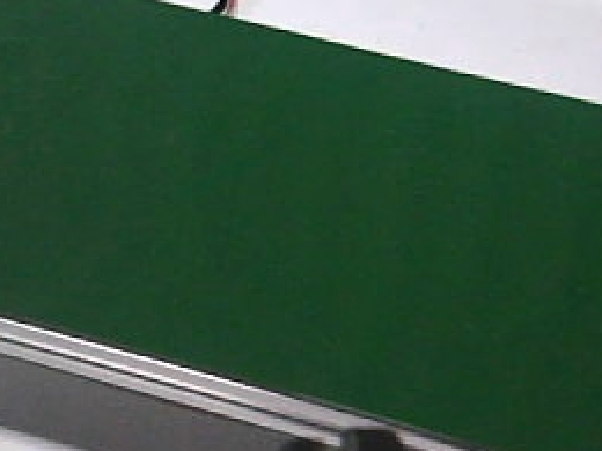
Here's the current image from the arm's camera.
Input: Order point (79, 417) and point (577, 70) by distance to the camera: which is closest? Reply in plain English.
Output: Point (79, 417) is in front.
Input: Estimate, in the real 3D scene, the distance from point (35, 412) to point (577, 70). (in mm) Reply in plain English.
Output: Estimated: 284 mm.
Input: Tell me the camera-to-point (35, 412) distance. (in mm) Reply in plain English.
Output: Looks like 379 mm.
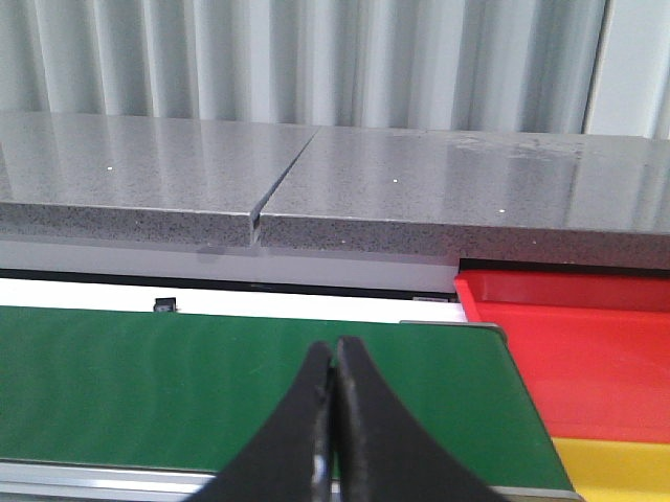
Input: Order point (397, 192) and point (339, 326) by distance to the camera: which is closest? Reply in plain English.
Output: Point (339, 326) is in front.
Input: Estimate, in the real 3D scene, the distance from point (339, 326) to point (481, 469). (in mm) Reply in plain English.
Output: Estimated: 148 mm.
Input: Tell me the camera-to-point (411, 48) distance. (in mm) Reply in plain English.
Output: Looks like 1062 mm.
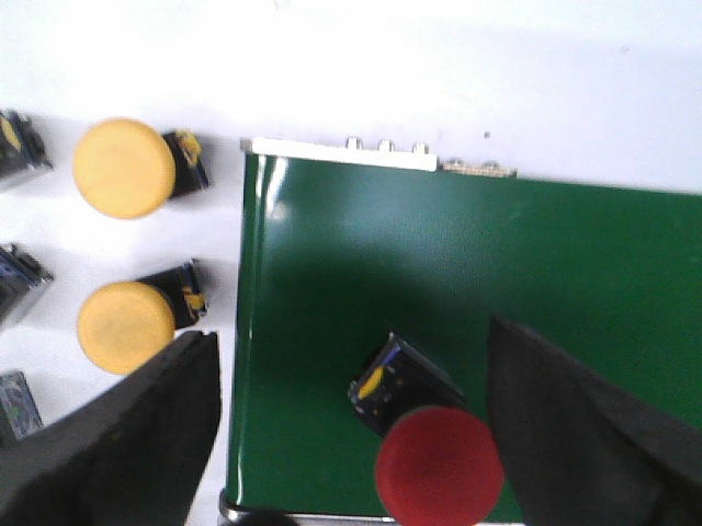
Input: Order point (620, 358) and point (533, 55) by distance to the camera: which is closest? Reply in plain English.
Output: Point (620, 358) is in front.
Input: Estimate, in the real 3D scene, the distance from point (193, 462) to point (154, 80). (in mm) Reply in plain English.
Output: Estimated: 228 mm.
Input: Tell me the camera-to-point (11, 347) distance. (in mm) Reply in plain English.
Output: Looks like 291 mm.
